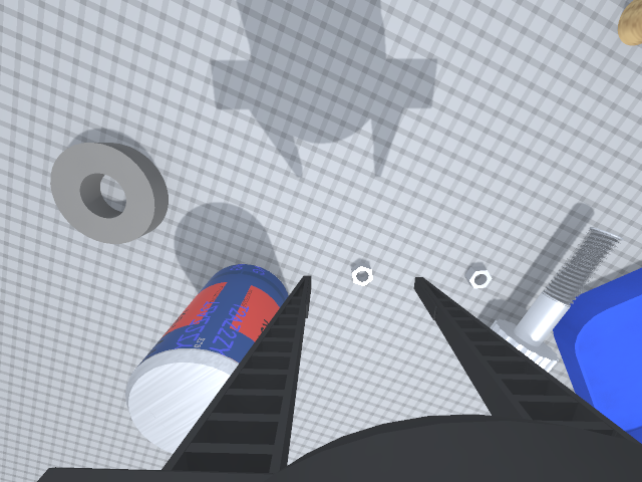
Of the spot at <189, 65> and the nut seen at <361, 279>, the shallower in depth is the spot at <189, 65>.
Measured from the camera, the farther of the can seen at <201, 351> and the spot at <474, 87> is the spot at <474, 87>.
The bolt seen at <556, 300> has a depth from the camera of 0.21 m.
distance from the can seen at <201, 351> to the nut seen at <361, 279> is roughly 0.14 m
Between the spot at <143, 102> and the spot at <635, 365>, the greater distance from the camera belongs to the spot at <635, 365>.
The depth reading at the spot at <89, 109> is 0.20 m.
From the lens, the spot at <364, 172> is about 0.21 m away.
